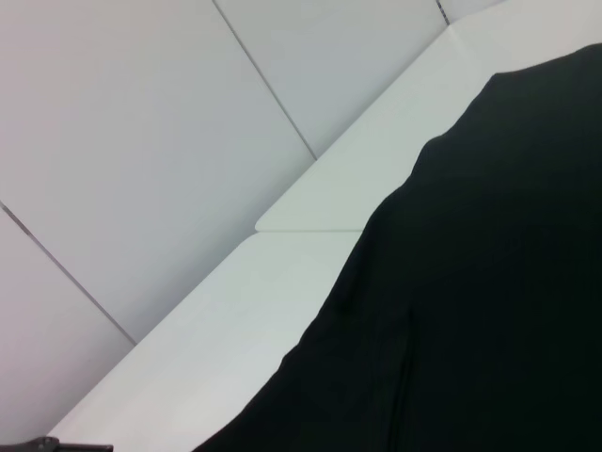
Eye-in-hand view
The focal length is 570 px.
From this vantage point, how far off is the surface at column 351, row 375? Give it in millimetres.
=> 425 mm
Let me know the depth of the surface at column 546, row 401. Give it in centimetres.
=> 31.7 cm
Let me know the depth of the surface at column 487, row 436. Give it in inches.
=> 12.6 in
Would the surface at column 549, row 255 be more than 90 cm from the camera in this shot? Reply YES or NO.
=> NO
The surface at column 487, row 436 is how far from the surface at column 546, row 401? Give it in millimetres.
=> 37 mm
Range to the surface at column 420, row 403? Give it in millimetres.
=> 367 mm
